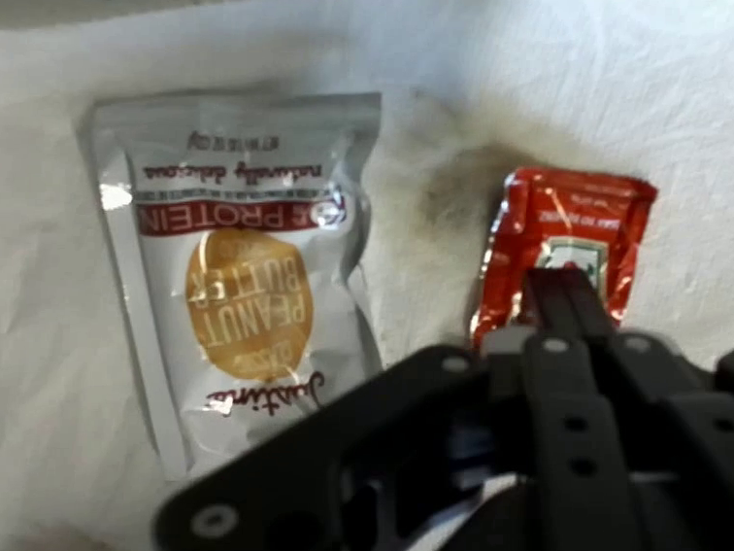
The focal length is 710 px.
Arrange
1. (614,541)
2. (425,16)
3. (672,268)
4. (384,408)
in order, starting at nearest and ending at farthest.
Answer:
1. (614,541)
2. (384,408)
3. (425,16)
4. (672,268)

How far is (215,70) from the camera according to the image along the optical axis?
0.170m

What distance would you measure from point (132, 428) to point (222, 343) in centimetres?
4.3

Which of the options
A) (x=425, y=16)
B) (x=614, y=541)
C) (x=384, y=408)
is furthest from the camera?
(x=425, y=16)

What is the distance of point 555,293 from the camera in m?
0.154

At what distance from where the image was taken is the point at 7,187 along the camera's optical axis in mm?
185

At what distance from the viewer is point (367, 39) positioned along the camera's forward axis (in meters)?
0.163

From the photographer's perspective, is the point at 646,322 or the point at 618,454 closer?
the point at 618,454

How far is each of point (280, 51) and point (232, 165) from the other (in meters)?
0.029

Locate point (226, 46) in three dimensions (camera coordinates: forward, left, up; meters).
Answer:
(0.166, 0.032, 0.053)

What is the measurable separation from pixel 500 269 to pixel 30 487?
0.482ft

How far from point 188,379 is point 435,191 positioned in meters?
0.080

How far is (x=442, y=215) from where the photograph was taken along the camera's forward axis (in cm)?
18.1

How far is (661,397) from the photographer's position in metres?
0.106

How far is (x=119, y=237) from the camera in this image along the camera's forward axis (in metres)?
0.179

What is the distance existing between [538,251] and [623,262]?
23mm

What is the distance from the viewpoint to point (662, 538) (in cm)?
8.4

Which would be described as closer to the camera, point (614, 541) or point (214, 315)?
point (614, 541)

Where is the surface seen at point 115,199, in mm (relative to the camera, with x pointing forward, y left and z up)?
(175, 60, 18)

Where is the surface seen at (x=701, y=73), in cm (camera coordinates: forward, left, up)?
(15.9, -7.8, 4.7)

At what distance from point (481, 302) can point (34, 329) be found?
0.388ft

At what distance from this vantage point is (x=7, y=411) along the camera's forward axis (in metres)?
0.205

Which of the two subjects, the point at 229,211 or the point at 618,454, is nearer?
the point at 618,454
